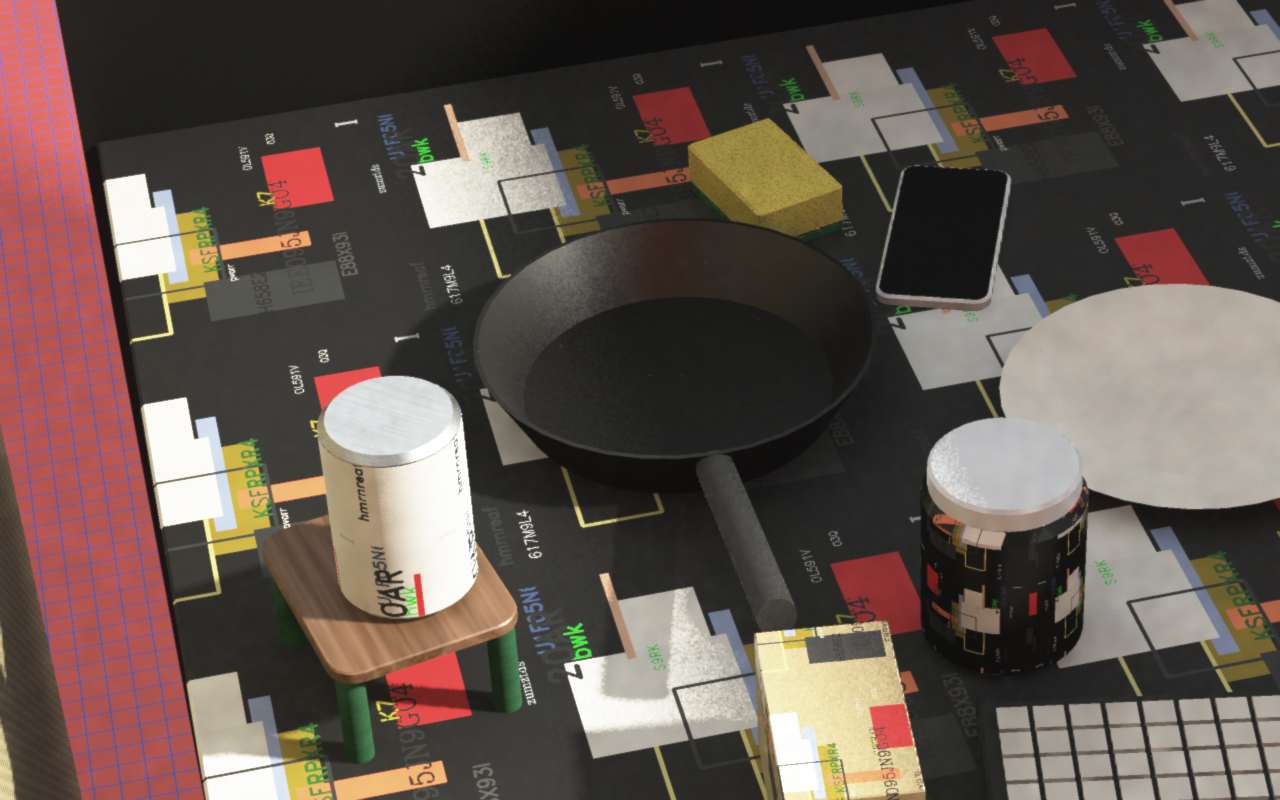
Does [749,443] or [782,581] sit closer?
[782,581]

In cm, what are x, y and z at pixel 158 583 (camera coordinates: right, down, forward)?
(-46.4, 17.7, 311.9)

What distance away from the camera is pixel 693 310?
200.5 centimetres

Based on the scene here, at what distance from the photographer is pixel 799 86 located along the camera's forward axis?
2.21 metres

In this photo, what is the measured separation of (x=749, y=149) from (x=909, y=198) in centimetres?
10.8

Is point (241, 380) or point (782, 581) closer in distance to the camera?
point (782, 581)

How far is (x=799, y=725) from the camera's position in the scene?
1.60 meters

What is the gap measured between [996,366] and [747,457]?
19.6 centimetres

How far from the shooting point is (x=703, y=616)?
5.854ft

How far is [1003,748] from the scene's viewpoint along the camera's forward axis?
1665 mm

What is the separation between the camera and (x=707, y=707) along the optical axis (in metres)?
1.73

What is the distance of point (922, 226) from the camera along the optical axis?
205.7 cm

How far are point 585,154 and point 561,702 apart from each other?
53.4cm

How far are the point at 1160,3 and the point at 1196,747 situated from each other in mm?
769

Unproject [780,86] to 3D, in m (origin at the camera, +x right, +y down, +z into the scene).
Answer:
(0.096, -0.214, 2.214)

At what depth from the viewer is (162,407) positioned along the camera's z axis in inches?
77.23

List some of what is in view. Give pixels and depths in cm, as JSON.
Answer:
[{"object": "sponge", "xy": [765, 182], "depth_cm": 205.9}, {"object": "phone", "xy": [944, 238], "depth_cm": 204.6}]

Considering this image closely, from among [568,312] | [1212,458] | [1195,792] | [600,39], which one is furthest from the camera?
[600,39]
